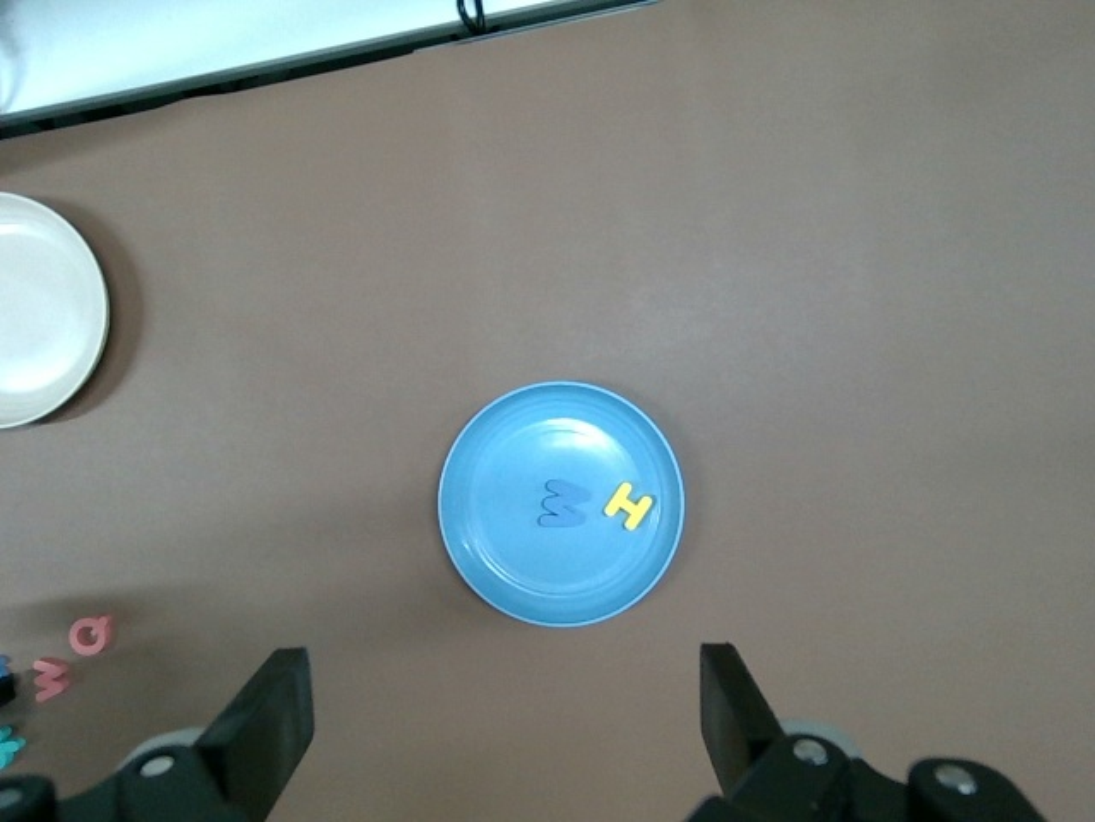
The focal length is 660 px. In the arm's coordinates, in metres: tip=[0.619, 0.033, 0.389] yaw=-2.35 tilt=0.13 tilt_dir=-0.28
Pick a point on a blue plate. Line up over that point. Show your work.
Blue plate: at (560, 497)
Spot straight below the gripper: (563, 485)
Offset right in the picture ≈ -0.002 m
Offset up in the picture ≈ -0.011 m
Picture right, in the arm's axes = (cos(yaw), sin(yaw)) = (cos(-2.35), sin(-2.35)) = (-0.703, -0.711)
Picture up, in the arm's axes = (-sin(yaw), cos(yaw)) = (0.711, -0.703)
Move = offset right × picture right + offset up × picture up = -0.002 × (-0.703, -0.711) + (-0.011) × (0.711, -0.703) = (-0.006, 0.009) m
Goal = tip + move = (0.619, 0.033) + (-0.006, 0.009) = (0.613, 0.042) m
Distance to move = √((-0.006)² + 0.009²) = 0.011 m
Lined up already (within 0.02 m)? 0.011 < 0.02, so yes
